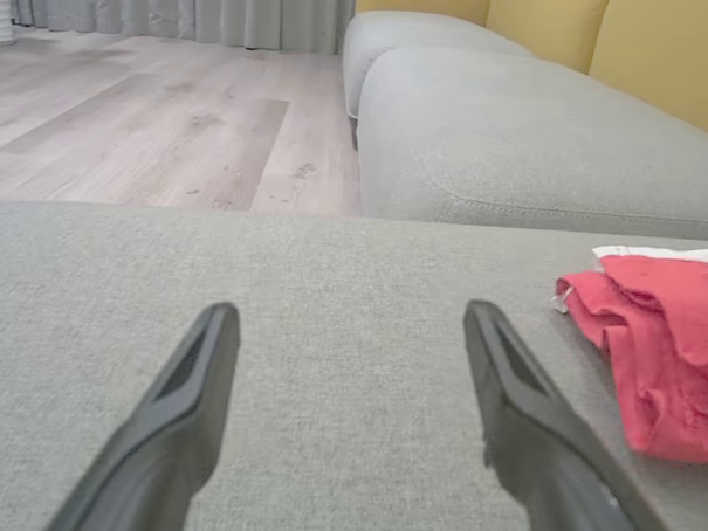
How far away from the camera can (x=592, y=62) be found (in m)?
1.565

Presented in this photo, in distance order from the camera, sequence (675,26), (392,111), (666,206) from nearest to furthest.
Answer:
(666,206)
(392,111)
(675,26)

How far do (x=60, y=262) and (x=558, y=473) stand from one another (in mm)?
329

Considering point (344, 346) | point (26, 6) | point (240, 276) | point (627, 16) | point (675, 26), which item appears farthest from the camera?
point (26, 6)

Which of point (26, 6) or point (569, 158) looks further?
point (26, 6)

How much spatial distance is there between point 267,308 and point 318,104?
213.1 centimetres

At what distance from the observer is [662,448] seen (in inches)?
8.28

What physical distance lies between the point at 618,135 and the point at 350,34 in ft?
5.824

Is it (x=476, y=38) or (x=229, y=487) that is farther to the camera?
(x=476, y=38)

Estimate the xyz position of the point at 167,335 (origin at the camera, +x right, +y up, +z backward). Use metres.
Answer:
(-0.089, -0.033, -0.271)

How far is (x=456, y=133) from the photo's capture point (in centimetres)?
76.4

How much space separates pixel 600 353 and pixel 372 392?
12.0 cm

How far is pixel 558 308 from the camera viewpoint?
12.47 inches

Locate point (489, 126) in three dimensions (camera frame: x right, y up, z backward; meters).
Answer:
(0.183, 0.187, -0.777)

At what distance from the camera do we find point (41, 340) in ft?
0.863

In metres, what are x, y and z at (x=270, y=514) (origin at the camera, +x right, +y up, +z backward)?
(-0.028, -0.084, -0.192)

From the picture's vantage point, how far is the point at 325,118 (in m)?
2.130

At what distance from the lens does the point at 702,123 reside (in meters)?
1.059

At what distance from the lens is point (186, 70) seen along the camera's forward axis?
266.1cm

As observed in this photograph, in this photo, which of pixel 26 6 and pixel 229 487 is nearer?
pixel 229 487

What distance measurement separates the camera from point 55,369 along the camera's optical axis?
245 millimetres

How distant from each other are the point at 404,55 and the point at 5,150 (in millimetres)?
1089

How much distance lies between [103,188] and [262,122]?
777 mm
